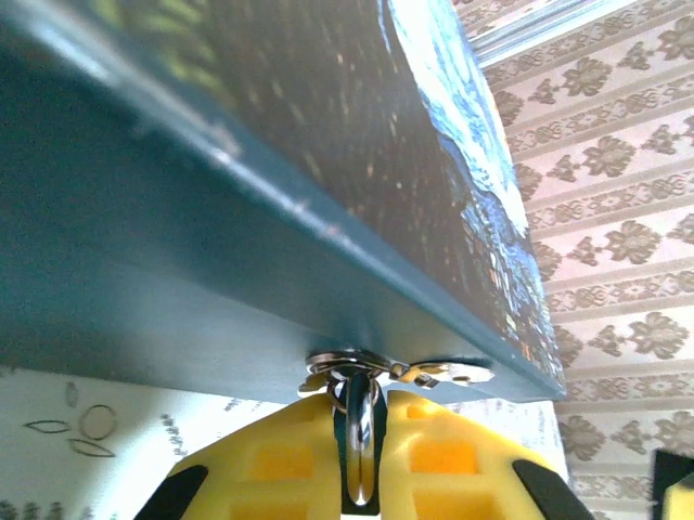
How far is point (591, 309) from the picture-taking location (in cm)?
65.7

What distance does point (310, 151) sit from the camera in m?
0.042

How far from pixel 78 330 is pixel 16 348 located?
0.055ft

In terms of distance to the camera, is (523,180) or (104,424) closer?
(104,424)

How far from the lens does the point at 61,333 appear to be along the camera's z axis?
6.2 centimetres

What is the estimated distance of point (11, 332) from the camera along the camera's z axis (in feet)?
0.202

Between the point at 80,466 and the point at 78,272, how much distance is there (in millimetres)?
62

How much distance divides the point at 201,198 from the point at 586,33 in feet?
2.819

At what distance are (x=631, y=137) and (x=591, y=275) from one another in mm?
224

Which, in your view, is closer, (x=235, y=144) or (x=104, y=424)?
(x=235, y=144)

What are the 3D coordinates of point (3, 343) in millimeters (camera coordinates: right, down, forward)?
(-55, 13, 66)

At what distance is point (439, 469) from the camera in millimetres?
72

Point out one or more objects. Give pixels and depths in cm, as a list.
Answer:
- padlock [360, 434]: 7.2 cm
- Starry Night box [218, 272]: 4.6 cm
- metal latch [352, 363]: 7.8 cm

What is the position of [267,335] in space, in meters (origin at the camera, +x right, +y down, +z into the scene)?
(-0.013, 0.012, 0.067)

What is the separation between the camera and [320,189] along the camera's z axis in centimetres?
4.1

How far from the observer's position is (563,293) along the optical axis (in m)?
0.679

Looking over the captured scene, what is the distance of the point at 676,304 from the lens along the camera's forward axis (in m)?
0.604

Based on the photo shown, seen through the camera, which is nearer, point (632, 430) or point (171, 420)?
point (171, 420)
